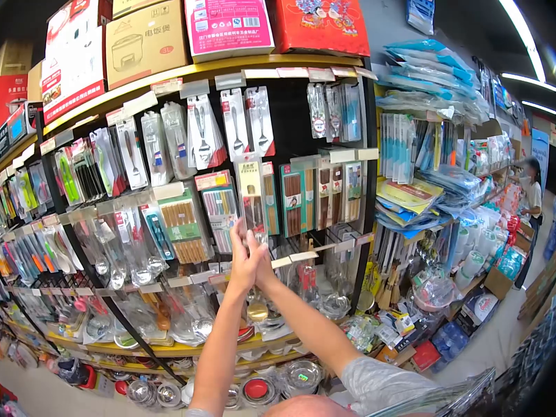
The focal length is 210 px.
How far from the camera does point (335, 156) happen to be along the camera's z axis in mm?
650

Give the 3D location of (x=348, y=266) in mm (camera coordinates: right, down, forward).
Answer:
(355, 285, 1004)

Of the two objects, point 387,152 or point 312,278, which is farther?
point 312,278

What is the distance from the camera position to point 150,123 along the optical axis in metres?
0.52

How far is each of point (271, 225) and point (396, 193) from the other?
52.5 cm

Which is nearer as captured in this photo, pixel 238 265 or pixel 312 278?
pixel 238 265

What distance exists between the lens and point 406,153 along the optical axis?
0.70m

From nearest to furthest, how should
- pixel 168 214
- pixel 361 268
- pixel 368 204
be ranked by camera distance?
pixel 168 214
pixel 368 204
pixel 361 268

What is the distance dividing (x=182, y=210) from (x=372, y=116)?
725 millimetres

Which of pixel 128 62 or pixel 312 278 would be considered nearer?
pixel 128 62

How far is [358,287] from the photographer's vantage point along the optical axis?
98.4cm

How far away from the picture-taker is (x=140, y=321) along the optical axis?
0.84 metres

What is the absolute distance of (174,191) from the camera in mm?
561

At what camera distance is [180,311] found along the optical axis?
2.775 feet

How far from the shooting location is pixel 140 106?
43.9 cm

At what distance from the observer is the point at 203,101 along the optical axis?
0.53m

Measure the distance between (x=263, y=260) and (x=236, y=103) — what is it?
43.8cm

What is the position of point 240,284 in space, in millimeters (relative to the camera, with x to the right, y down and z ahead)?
(-73, 150, 398)

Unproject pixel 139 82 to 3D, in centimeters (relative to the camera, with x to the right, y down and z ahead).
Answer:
(-37.7, -35.5, 42.4)

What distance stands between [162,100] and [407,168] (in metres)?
0.88

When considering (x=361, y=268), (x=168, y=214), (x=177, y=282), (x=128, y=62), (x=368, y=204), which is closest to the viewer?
(x=128, y=62)

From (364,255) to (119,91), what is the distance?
3.654ft

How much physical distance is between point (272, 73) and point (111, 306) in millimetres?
1116
